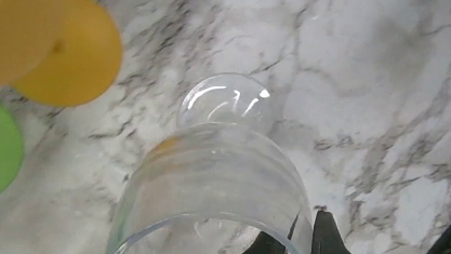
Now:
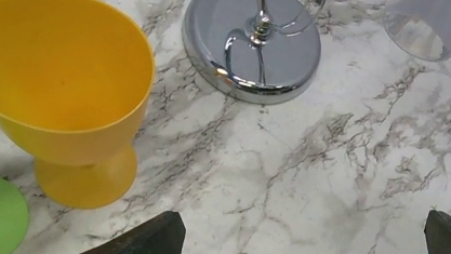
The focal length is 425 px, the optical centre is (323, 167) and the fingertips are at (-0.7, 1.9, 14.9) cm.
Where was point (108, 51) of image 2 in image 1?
out of view
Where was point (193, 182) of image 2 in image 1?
[196, 41]
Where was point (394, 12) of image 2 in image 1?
out of view
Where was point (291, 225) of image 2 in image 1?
[335, 73]
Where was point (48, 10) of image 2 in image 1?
out of view
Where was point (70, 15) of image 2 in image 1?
out of view
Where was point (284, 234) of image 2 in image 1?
[328, 86]
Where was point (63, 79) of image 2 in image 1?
out of view
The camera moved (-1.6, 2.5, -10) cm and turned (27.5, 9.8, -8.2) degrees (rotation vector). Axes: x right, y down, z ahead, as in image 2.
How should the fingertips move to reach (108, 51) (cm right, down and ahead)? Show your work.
In image 1: out of view, so can't triangulate
Depth: about 25.4 cm
Right of the camera: about -13.0 cm
Down from the camera: about -7.0 cm
From the fingertips = (right, down, depth) - fingertips = (-13.0, -7.0, 25.4) - (-0.7, 1.9, 14.9) = (-12.3, -8.9, 10.5) cm
Between the fingers? no
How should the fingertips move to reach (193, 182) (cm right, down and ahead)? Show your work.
In image 1: (196, 41)
Lens distortion: small
Without the rotation = (196, 41) rotated by (-27.5, -9.8, 8.2) degrees = (122, 225)
Disparity in x = 122 - 193 = -71 px
Pixels from centre = 122 - 323 = -201 px
Depth = (focal length * move right - pixels from centre * move ahead) / disparity = (425 * (-1.6) - (-201) * (-10)) / (-71) = (-680 - 2010) / (-71) = -2690 / (-71) = 37.9 cm
Right of the camera = (x - centre x) * depth / focal length = (193 - 323) * 37.9 / 425 = -11.6 cm
Down from the camera = (y - centre y) * depth / focal length = (182 - 167) * 37.9 / 425 = 1.3 cm
From the fingertips = (right, down, depth) - fingertips = (-11.6, 1.3, 37.9) - (-0.7, 1.9, 14.9) = (-10.9, -0.6, 23.0) cm
Between the fingers? no
